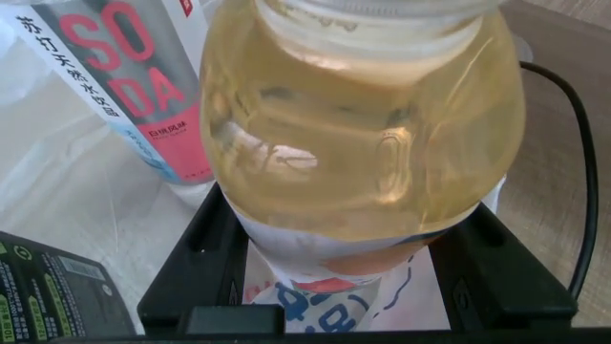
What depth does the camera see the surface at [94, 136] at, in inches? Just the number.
8.8
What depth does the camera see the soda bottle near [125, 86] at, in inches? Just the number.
4.1
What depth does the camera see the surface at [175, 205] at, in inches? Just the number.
8.3
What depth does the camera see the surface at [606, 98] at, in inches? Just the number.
9.0
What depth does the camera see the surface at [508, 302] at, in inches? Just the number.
2.6
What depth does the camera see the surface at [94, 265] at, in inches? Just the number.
7.1
